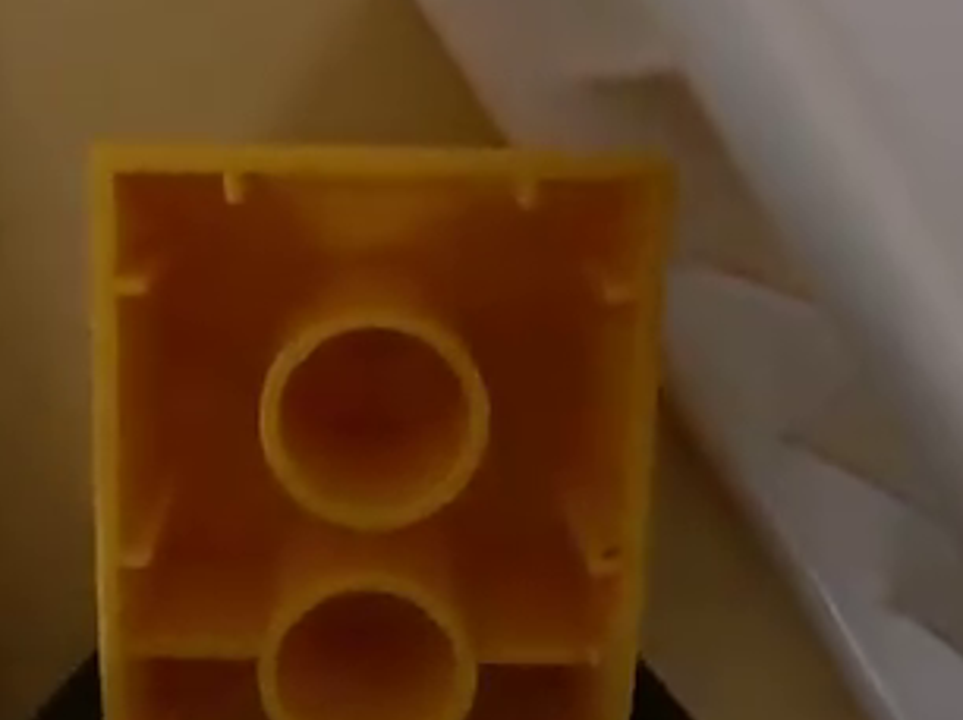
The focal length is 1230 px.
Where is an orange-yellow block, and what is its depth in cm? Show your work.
Pixel: (382, 360)
Edges: (99, 584), (640, 584)
Apparent span = 640 - 99 = 541 px
Real span ≈ 3.3 cm
Distance from the camera = focal length × real span / apparent span = 1230 × 3.3 / 541 = 7.5 cm
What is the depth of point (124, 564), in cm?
7.7
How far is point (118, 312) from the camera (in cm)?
7.4
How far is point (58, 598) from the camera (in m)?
0.098
